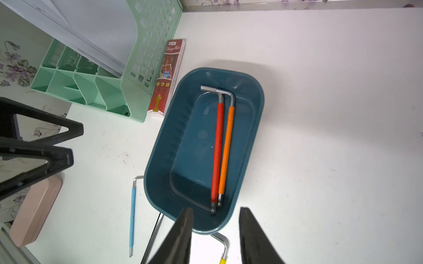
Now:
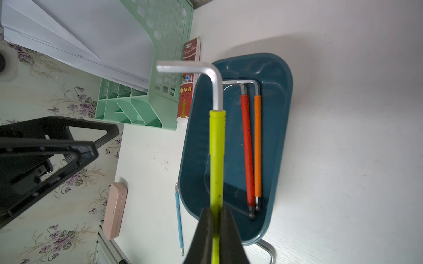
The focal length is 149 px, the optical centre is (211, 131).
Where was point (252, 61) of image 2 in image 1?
[234, 77]
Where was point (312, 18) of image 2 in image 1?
[279, 59]
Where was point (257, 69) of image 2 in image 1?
[235, 84]
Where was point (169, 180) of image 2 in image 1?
[126, 174]
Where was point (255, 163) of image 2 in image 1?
[222, 164]
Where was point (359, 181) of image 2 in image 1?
[296, 184]
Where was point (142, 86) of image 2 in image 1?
[113, 68]
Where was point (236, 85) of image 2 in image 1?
[215, 93]
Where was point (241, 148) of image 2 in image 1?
[211, 150]
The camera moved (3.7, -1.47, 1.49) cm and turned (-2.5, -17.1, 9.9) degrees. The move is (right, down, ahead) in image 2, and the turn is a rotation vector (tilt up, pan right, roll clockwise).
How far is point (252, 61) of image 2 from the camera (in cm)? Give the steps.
Same point in image 1: (234, 77)
Lens distortion: small, but non-square pixels can throw off triangulation
Estimated depth ≈ 22.2 cm
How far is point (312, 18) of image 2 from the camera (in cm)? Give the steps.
Same point in image 1: (279, 59)
Lens distortion: small, but non-square pixels can throw off triangulation
Estimated depth ≈ 23.0 cm
